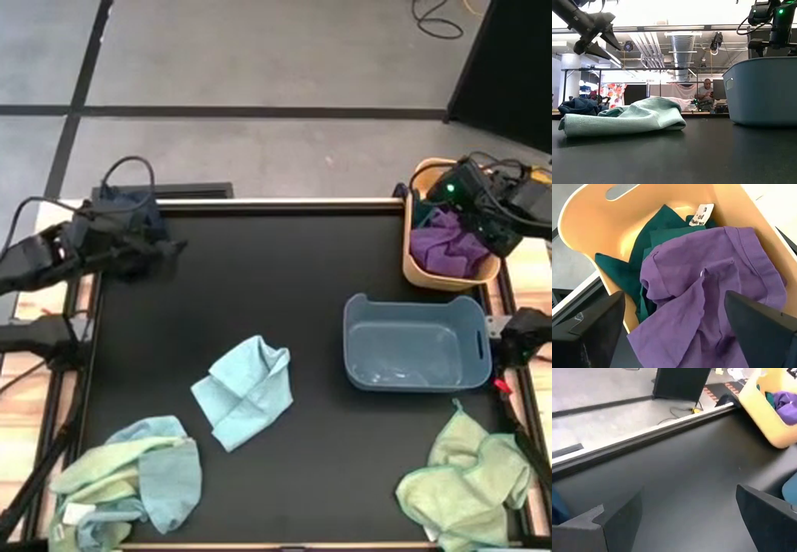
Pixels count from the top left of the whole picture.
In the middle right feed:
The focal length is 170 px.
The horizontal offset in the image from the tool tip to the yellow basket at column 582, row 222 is 11.0 cm left.
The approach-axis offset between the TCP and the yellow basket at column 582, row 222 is 12.7 cm.
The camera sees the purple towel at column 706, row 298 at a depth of 17.1 cm.
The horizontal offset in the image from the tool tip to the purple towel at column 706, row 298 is 3.2 cm right.
